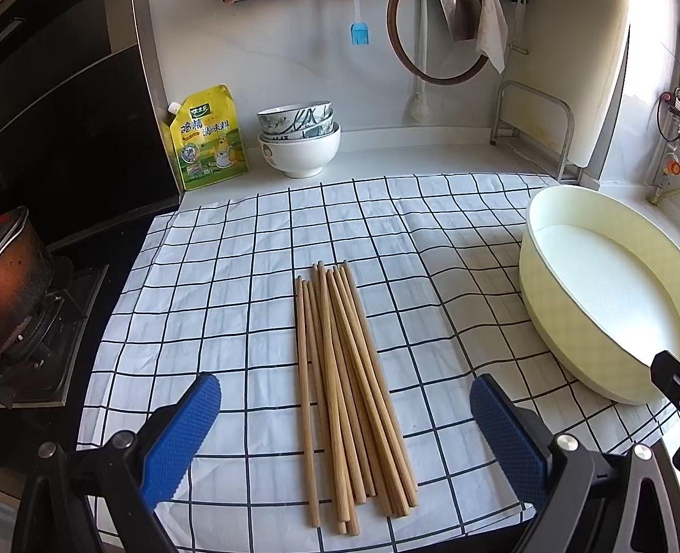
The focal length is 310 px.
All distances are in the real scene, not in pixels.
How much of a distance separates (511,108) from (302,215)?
516 mm

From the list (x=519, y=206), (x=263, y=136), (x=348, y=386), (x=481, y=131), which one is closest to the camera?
(x=348, y=386)

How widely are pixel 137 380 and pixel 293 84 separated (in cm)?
52.2

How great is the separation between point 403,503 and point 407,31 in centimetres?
67.5

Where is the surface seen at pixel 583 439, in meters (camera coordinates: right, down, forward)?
(0.203, 0.134, 0.172)

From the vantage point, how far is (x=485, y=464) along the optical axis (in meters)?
0.179

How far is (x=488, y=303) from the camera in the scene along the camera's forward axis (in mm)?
288

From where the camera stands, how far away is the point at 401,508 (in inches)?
6.20

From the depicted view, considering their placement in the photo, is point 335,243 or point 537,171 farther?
point 537,171

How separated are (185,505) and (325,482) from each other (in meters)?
0.111

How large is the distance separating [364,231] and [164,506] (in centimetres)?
36.1

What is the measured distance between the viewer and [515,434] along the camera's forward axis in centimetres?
6.9

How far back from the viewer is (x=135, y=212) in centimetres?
47.6

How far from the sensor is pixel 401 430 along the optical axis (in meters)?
0.209

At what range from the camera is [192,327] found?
29.0 centimetres

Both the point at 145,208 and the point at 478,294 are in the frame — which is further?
the point at 145,208

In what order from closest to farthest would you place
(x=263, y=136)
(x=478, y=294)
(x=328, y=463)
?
(x=328, y=463) < (x=478, y=294) < (x=263, y=136)

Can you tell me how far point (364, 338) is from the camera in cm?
26.9

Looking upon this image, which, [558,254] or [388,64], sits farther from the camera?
[388,64]

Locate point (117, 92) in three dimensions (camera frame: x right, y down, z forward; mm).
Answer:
(-352, -295, 332)

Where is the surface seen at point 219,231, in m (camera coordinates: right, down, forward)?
(-0.166, -0.063, 0.404)

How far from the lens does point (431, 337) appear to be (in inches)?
10.48

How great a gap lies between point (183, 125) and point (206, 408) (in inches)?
21.24
